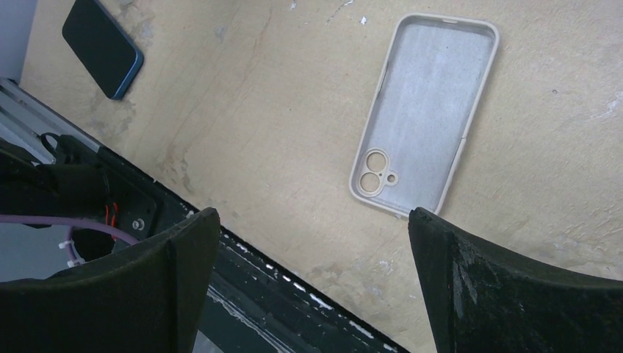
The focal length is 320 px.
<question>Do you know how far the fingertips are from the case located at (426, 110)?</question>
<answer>150 mm</answer>
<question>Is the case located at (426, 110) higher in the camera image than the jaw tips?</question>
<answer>yes</answer>
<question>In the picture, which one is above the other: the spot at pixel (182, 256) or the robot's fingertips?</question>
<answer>the robot's fingertips</answer>
